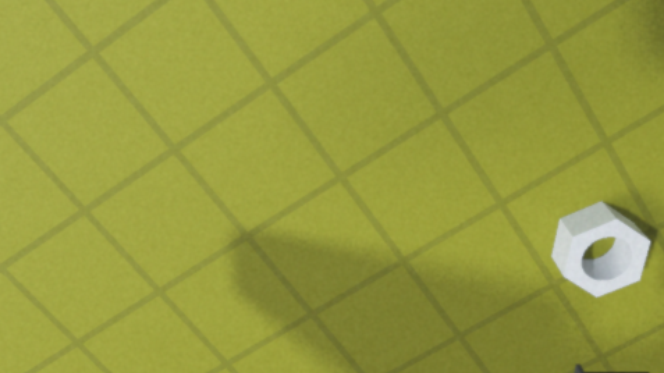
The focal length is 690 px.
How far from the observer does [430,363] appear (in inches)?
6.45

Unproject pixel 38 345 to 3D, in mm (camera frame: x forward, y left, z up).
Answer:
(160, 68, -37)

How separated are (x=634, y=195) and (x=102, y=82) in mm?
112

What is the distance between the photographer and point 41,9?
128mm

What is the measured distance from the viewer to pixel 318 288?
0.155m

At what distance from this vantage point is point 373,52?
0.133m

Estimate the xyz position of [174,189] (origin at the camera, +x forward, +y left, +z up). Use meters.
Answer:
(0.144, 0.033, -0.001)

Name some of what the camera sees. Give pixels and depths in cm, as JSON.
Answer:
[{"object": "nut", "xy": [606, 266], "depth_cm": 14.9}]

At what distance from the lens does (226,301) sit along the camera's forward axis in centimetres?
15.6

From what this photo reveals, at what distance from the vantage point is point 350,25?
13.0 cm

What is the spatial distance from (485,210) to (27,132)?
9.6 cm

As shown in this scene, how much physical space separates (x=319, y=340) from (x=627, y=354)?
0.072m

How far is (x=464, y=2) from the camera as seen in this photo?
0.129m

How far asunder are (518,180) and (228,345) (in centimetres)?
7.5

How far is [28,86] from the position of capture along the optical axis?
134mm
